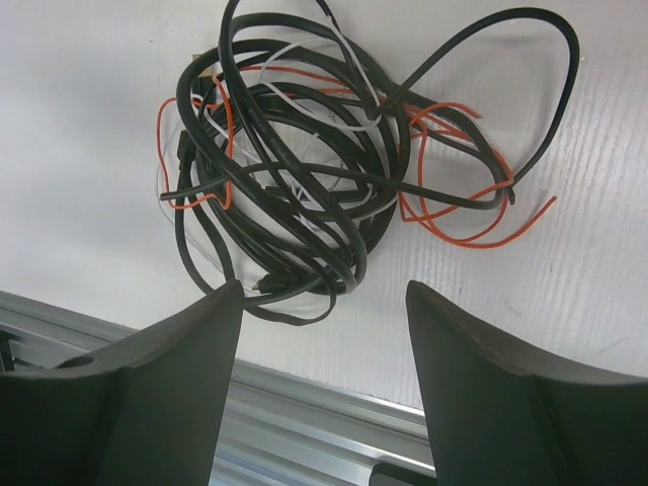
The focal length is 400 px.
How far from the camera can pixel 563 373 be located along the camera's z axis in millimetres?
67

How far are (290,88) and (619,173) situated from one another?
16.9cm

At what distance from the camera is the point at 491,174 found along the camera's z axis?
0.202m

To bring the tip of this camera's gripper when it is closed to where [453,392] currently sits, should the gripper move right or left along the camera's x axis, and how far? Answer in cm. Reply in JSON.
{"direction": "right", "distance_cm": 3.3}

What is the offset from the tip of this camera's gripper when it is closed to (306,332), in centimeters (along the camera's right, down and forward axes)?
(-1.2, 4.1, 12.4)

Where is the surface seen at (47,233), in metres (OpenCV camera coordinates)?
(-0.252, -0.014, 0.355)

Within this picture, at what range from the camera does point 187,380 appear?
94mm

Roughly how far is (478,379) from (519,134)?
0.507 feet

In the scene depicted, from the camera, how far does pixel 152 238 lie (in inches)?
12.02

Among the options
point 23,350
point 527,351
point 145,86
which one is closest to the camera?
point 527,351

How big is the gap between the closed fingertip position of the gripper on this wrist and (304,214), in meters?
0.065

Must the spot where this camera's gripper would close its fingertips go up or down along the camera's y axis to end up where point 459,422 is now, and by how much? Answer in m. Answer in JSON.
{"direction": "down", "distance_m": 0.023}

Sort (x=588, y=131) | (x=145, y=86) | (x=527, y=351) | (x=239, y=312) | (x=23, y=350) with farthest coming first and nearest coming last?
(x=23, y=350)
(x=145, y=86)
(x=588, y=131)
(x=239, y=312)
(x=527, y=351)

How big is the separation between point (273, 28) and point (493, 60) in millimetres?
123

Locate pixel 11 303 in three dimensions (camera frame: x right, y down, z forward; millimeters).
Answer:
(-327, 57, 407)

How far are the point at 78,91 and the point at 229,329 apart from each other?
26.9 centimetres

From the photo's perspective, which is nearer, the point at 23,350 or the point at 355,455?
the point at 355,455

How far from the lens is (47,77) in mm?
305

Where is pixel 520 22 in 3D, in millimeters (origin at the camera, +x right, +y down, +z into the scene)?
(91, -105, 182)

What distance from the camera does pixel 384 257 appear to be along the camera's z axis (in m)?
0.236

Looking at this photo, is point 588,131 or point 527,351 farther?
point 588,131

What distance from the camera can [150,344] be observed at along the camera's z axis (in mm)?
87

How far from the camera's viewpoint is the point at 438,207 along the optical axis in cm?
21.6

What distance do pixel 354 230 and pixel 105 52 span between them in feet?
0.778

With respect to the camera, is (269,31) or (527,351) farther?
(269,31)

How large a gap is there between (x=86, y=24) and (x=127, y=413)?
31.4 cm

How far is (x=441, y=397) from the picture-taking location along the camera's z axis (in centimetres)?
10.5
